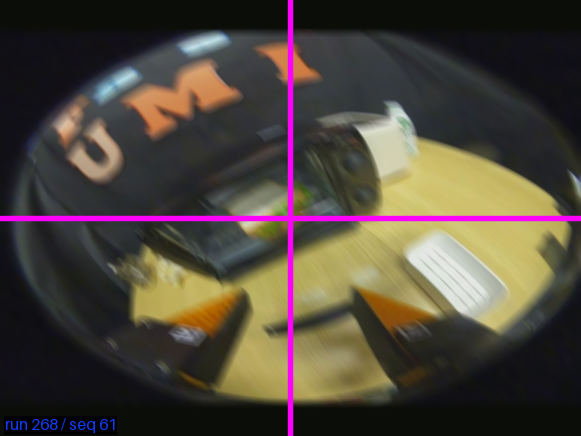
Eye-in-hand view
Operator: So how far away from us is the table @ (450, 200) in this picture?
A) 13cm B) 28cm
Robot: B
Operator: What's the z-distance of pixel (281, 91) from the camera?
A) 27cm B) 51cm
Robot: B
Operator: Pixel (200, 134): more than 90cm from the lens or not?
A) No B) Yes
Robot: A
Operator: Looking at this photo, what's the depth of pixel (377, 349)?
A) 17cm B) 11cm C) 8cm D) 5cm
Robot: C
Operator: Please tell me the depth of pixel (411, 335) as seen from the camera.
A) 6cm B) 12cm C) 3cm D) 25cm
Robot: A
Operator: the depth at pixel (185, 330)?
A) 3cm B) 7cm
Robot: B
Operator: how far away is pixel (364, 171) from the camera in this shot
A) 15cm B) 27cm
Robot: B
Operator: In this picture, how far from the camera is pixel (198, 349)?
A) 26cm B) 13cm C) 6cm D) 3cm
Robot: C
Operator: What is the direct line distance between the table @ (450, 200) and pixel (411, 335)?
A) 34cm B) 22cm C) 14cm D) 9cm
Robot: A
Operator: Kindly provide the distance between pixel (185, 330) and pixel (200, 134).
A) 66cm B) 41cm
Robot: A
